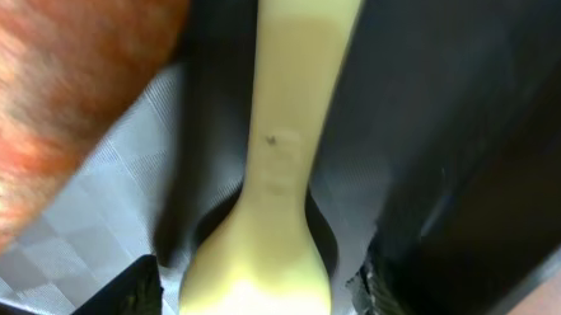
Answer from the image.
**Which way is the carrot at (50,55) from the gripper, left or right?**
left

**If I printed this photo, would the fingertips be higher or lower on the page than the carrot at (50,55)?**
lower

